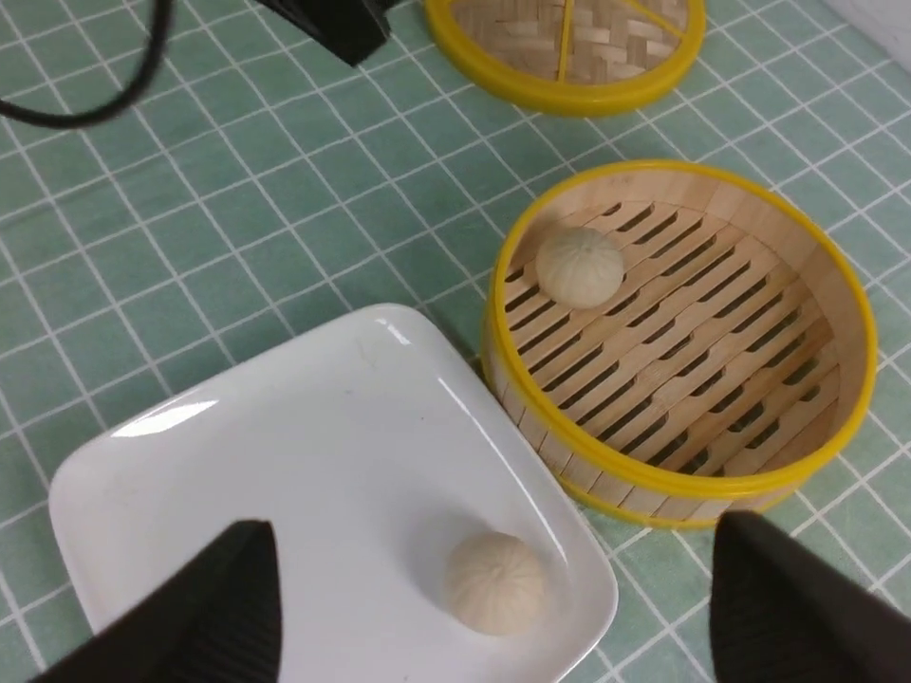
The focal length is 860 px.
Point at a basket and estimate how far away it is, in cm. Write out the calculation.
Position in the image: (683, 392)
Opposite edges: (556, 187), (796, 487)
Size in the image = √((796 − 556)² + (487 − 187)²) = 384 px
Physical size ≈ 22.7 cm
Depth = focal length × physical size / size in the image = 860 × 22.7 / 384 = 50.8 cm
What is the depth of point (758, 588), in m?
0.102
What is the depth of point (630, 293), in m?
0.555
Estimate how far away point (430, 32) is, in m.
0.710
